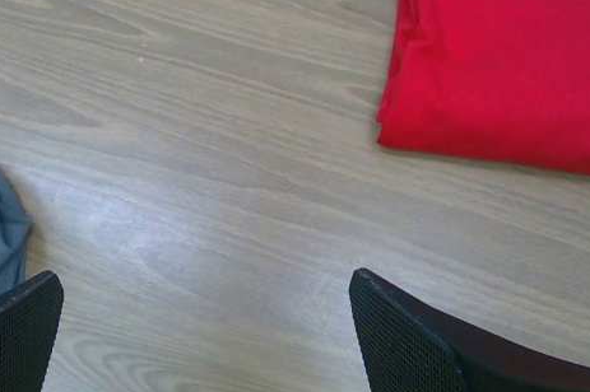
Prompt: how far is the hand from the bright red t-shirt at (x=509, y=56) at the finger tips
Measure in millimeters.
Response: 240 mm

